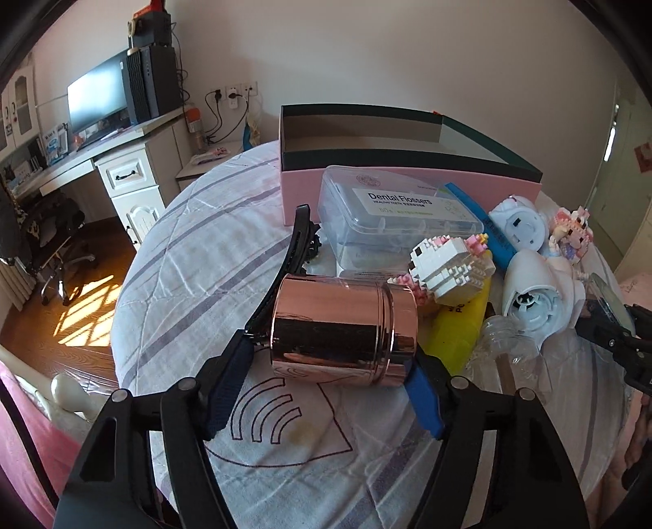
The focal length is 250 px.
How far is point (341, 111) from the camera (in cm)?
33.0
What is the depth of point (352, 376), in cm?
8.8
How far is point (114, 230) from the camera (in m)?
1.40
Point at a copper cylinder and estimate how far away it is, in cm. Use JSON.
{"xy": [342, 331], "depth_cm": 8.5}
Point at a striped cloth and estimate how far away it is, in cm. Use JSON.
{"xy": [333, 456], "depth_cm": 7.9}
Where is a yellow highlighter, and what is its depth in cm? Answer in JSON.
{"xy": [453, 333], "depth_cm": 10.4}
